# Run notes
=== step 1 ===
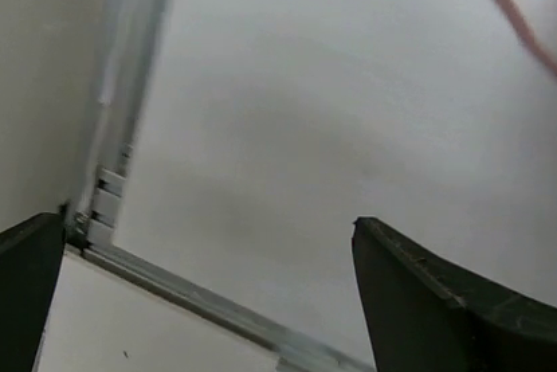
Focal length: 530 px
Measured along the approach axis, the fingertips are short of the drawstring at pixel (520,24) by 15 centimeters.
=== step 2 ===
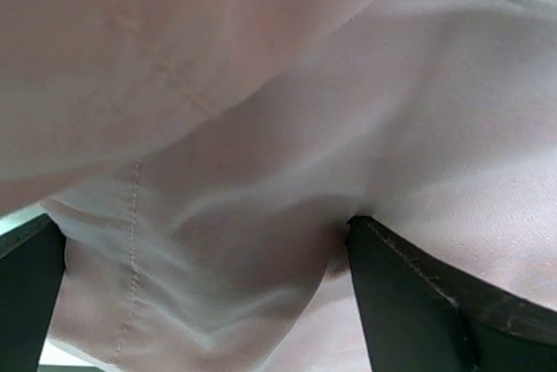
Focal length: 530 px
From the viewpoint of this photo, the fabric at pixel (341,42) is 10 centimeters away.
